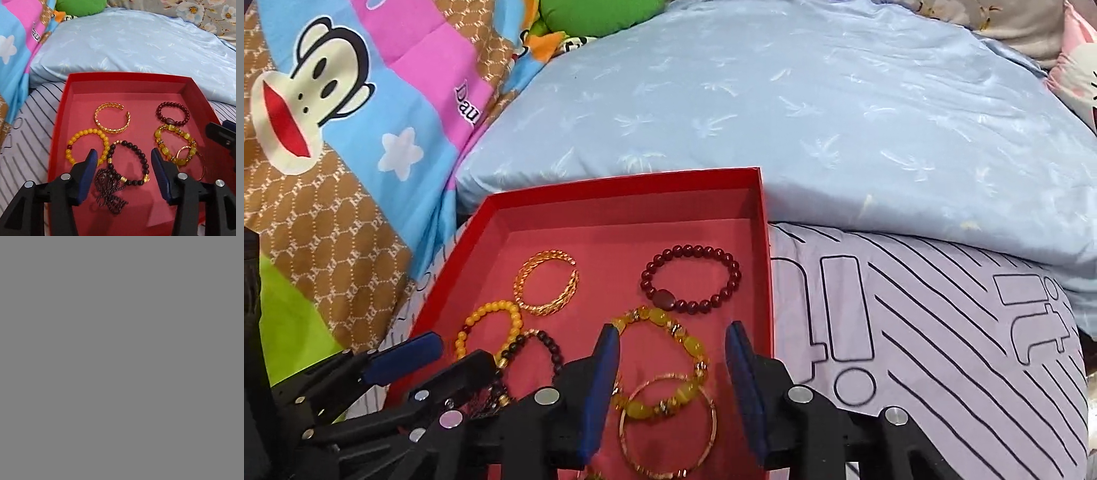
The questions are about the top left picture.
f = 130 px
Work out how far the gold cuff at pixel column 113, row 127 is from the red tray at pixel column 101, row 76. (in cm) Roughly is fine. Approximately 9 cm
Which is closer: pixel column 168, row 50, the gold cuff at pixel column 113, row 127? The gold cuff at pixel column 113, row 127
Estimate the camera's range to pixel column 27, row 142. (in cm) Roughly is fine. Approximately 18 cm
